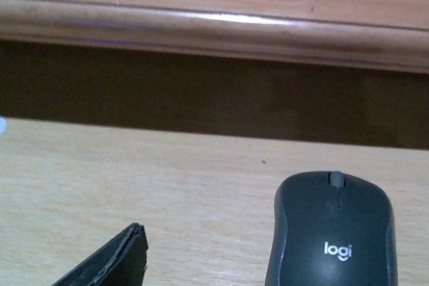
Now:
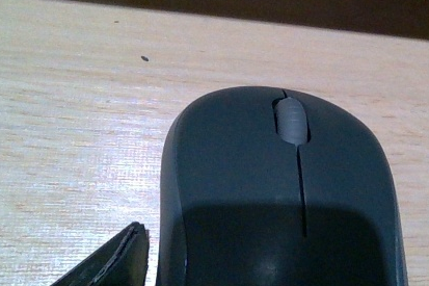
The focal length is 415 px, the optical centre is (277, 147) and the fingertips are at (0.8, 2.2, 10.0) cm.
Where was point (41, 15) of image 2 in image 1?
[214, 142]
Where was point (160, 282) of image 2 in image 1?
[274, 248]
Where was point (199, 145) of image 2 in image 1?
[292, 189]
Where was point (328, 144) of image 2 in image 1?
[355, 191]
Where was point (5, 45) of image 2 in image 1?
[198, 156]
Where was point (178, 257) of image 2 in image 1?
[282, 231]
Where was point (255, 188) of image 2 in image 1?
[317, 201]
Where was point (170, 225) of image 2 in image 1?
[279, 222]
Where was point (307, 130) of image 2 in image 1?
[344, 182]
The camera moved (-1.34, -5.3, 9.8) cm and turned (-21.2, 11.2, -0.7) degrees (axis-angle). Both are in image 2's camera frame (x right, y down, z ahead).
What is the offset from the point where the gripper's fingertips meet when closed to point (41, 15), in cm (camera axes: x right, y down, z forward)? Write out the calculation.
Same point in image 1: (214, 142)
Lens distortion: small
With the camera's turn undone = (214, 142) rotated by (21.2, -11.2, 0.7) degrees = (119, -27)
Shift in x = 119 − 41 = 78 px
Pixels from centre = 119 − 277 = -158 px
Depth = (focal length × move right − pixels from centre × move ahead) ÷ shift = (415 × (-1.34) − (-158) × 9.8) ÷ 78 = (-556.1 − (-1548.4)) ÷ 78 = 992.3 ÷ 78 = 12.7 cm
Right of the camera = (x − centre x) × depth ÷ focal length = (41 − 277) × 12.7 ÷ 415 = -7.2 cm
Down from the camera = (y − centre y) × depth ÷ focal length = (15 − 147) × 12.7 ÷ 415 = -4.0 cm
From the fingertips = (right, down, depth) − fingertips = (-7.2, -4.0, 12.7) − (0.8, 2.2, 10.0) = (-8.0, -6.2, 2.7) cm
Between the fingers? no
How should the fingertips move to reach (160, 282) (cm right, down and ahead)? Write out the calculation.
Same point in image 1: (274, 248)
Lens distortion: small
With the camera's turn undone = (274, 248) rotated by (21.2, -11.2, 0.7) degrees = (191, 92)
Shift in y = 92 − 282 = -190 px
Pixels from centre = 92 − 147 = -55 px
Depth = (focal length × move down − pixels from centre × move ahead) ÷ shift = (415 × (-5.3) − (-55) × 9.8) ÷ (-190) = (-2199.5 − (-539)) ÷ (-190) = -1660.5 ÷ (-190) = 8.7 cm
Right of the camera = (x − centre x) × depth ÷ focal length = (160 − 277) × 8.7 ÷ 415 = -2.5 cm
Down from the camera = (y − centre y) × depth ÷ focal length = (282 − 147) × 8.7 ÷ 415 = 2.8 cm
From the fingertips = (right, down, depth) − fingertips = (-2.5, 2.8, 8.7) − (0.8, 2.2, 10.0) = (-3.3, 0.6, -1.3) cm
Between the fingers? maybe
